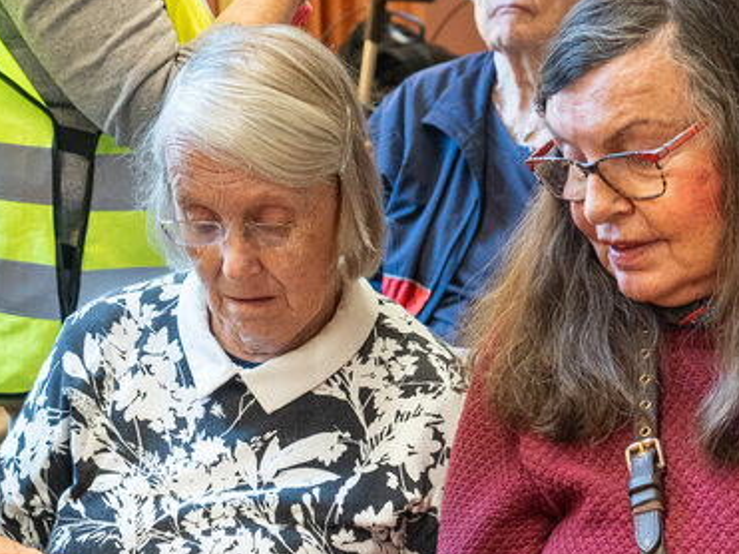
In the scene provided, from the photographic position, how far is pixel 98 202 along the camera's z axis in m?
2.10

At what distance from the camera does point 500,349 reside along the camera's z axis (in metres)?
1.61

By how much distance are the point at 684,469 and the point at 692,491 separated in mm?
24

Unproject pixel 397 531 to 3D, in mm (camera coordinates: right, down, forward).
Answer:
(27, 248, 1621)

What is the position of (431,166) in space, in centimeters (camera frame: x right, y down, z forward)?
(10, -18, 276)

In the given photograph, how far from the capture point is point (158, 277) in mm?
1831

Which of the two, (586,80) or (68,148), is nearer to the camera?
(586,80)

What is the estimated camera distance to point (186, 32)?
209 centimetres

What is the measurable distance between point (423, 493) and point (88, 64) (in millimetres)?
668

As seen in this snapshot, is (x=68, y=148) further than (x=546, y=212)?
Yes

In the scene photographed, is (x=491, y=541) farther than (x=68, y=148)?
No

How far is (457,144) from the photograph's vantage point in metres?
2.71

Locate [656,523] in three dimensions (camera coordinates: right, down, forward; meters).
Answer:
(0.25, 0.21, 1.45)

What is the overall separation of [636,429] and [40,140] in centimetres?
90

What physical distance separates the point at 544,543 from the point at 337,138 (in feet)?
1.49

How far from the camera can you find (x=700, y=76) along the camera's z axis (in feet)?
5.08

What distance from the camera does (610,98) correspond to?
61.5 inches

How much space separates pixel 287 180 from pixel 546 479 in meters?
0.39

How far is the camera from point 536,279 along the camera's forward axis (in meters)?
1.65

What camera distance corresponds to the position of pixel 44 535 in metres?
1.77

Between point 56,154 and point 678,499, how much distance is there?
949mm
